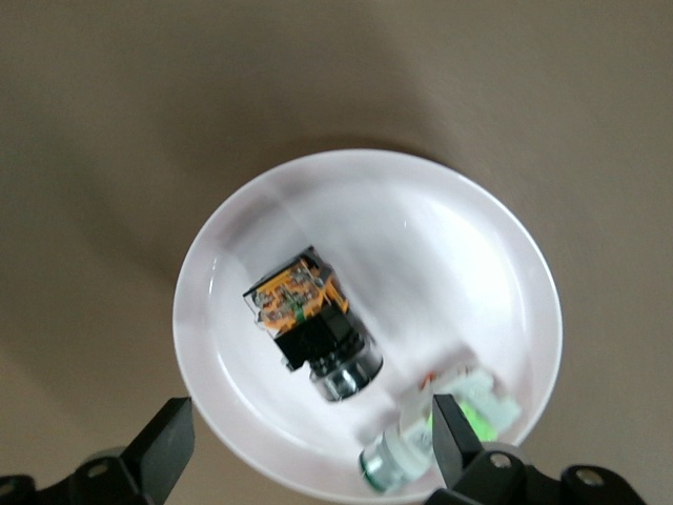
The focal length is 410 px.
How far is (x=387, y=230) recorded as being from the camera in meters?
0.191

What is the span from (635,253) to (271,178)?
16.9cm

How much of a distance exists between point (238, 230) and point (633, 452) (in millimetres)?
235

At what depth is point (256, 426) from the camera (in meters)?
0.223

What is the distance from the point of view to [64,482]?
10.1 centimetres

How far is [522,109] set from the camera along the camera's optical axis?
0.174 meters

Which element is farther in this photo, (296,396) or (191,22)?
(296,396)

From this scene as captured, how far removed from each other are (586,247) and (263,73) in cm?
16.8

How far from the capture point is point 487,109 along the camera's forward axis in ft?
0.576

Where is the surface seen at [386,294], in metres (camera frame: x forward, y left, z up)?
(0.201, -0.023, -0.020)

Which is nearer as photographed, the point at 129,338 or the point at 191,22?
the point at 191,22

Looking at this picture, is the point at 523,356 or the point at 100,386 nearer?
the point at 523,356

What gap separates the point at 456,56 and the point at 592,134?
0.222 feet

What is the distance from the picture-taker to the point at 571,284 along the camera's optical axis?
193mm

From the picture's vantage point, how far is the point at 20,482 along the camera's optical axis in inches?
3.89

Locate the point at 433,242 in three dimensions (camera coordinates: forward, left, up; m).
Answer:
(0.189, -0.044, 0.005)

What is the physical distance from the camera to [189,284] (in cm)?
19.7

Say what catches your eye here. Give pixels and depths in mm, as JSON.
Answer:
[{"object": "plate", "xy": [442, 241], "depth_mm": 189}, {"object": "switch", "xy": [306, 310], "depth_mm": 180}]
